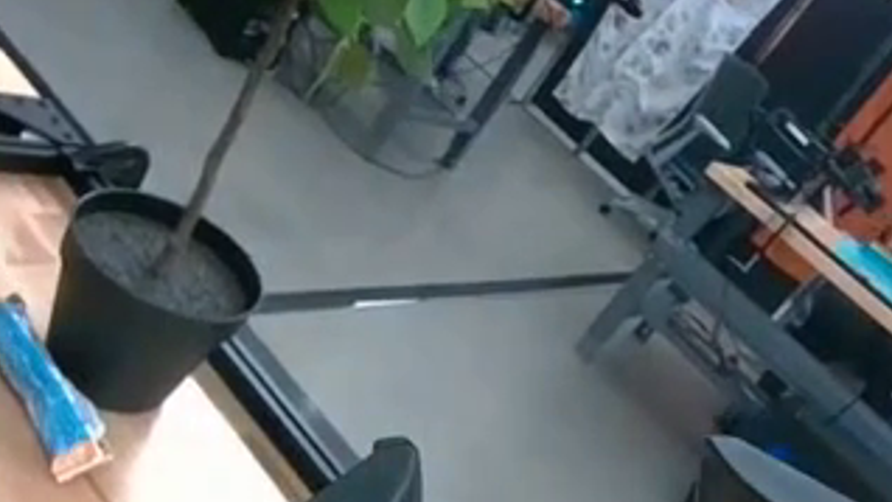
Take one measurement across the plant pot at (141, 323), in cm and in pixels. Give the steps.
Actual size: about 10.7 cm
Opposite edges: (68, 226), (203, 361)
Size in the image = sqrt((203 - 68)^2 + (361 - 226)^2) = 191 px
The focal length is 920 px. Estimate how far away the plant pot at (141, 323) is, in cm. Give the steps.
Distance from the camera = focal length * actual size / size in the image = 920 * 10.7 / 191 = 51.5 cm
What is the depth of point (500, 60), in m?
3.907
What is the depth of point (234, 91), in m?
3.297
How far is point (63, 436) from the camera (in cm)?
50.3
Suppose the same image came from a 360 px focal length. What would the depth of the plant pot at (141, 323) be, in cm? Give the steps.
Distance from the camera = focal length * actual size / size in the image = 360 * 10.7 / 191 = 20.2 cm
